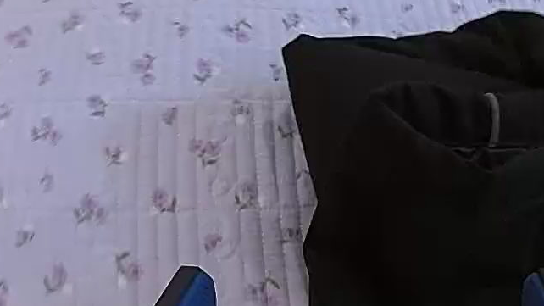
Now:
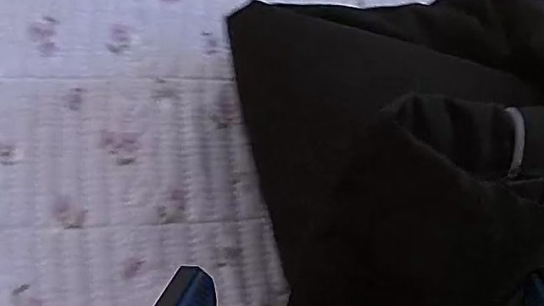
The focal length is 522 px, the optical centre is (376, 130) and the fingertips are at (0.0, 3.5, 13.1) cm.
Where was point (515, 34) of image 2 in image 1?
[523, 50]
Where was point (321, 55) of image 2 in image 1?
[356, 76]
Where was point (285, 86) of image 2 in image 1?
[329, 97]
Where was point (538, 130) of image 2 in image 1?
[513, 111]
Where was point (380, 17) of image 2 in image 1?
[406, 43]
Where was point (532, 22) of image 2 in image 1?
[537, 39]
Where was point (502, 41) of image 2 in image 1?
[512, 57]
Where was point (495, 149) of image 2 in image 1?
[475, 125]
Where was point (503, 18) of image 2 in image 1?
[513, 37]
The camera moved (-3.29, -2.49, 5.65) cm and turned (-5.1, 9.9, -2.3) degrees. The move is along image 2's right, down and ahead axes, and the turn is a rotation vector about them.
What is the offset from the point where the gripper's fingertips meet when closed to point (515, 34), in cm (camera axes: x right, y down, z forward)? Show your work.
Match in image 1: (523, 50)
Lens distortion: small
Without the rotation = (523, 50) rotated by (5.1, -9.9, 2.3) degrees = (435, 9)
Parallax in x = 435 − 515 = -80 px
Pixels from centre = 435 − 376 = 59 px
Depth = (focal length × move right − pixels from centre × move ahead) ÷ parallax = (522 × (-3.29) − 59 × 5.65) ÷ (-80) = (-1717.38 − 333.35) ÷ (-80) = -2050.73 ÷ (-80) = 25.6 cm
Right of the camera ≈ 7.1 cm
Down from the camera ≈ -4.9 cm
From the fingertips = (right, down, depth) − fingertips = (7.1, -4.9, 25.6) − (0.0, 3.5, 13.1) = (7.1, -8.4, 12.5) cm
Would closing now pinch that exact spot? no
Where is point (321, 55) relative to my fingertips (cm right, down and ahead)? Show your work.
Match in image 1: (356, 76)
Lens distortion: small
Without the rotation = (356, 76) rotated by (5.1, -9.9, 2.3) degrees = (266, 24)
Parallax in x = 266 − 321 = -55 px
Pixels from centre = 266 − 376 = -110 px
Depth = (focal length × move right − pixels from centre × move ahead) ÷ parallax = (522 × (-3.29) − (-110) × 5.65) ÷ (-55) = (-1717.38 − (-621.5)) ÷ (-55) = -1095.88 ÷ (-55) = 19.9 cm
Right of the camera = (x − centre x) × depth ÷ focal length = (321 − 376) × 19.9 ÷ 522 = -2.1 cm
Down from the camera = (y − centre y) × depth ÷ focal length = (55 − 130) × 19.9 ÷ 522 = -2.9 cm
From the fingertips = (right, down, depth) − fingertips = (-2.1, -2.9, 19.9) − (0.0, 3.5, 13.1) = (-2.1, -6.4, 6.8) cm
Would closing now pinch that exact spot? no
